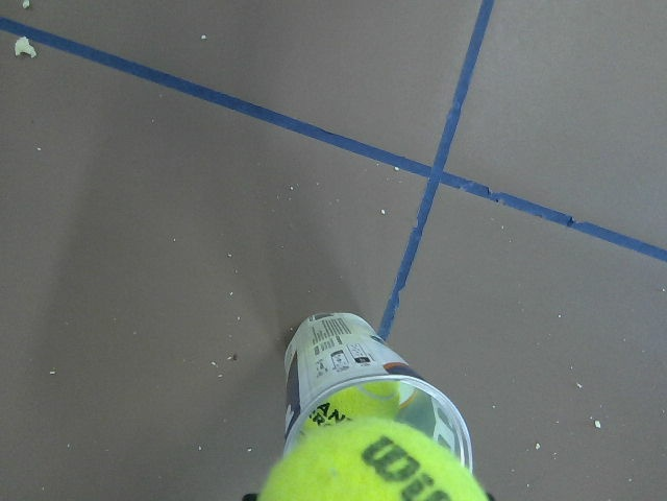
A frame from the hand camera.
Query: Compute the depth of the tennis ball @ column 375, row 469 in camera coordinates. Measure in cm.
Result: I'd say 12.3 centimetres.
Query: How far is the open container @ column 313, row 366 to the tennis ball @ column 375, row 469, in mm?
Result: My estimate is 122 millimetres.
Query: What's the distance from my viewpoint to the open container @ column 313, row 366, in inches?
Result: The depth is 9.6 inches.
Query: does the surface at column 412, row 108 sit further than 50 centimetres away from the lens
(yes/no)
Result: No
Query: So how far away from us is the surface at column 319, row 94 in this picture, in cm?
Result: Around 39.5 centimetres.
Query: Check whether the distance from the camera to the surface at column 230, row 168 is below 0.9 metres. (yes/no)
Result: Yes
